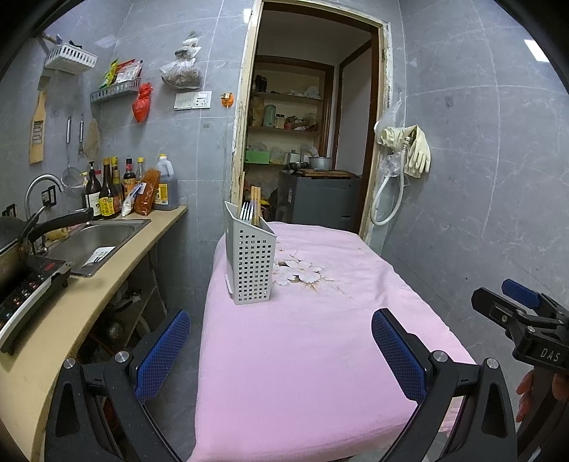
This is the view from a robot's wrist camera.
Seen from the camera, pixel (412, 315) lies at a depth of 0.386 m.
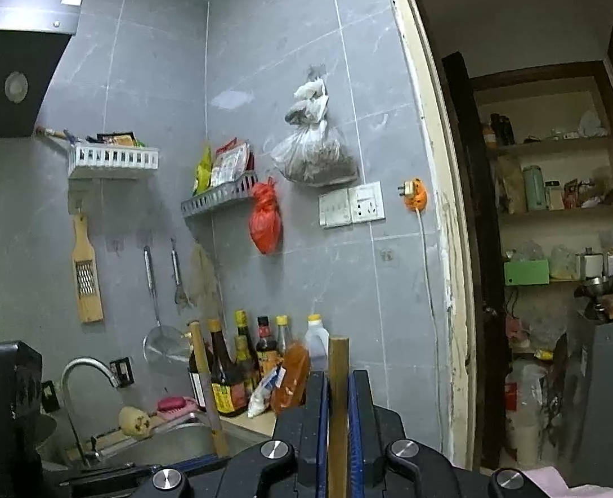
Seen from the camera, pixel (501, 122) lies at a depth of 1.639 m.
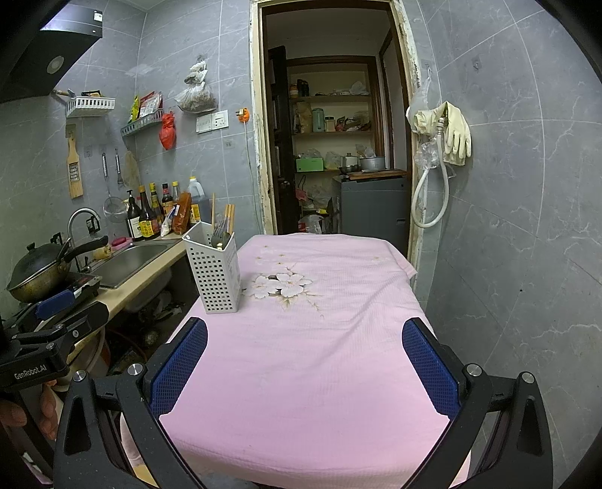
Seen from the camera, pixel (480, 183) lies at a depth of 0.595 m.
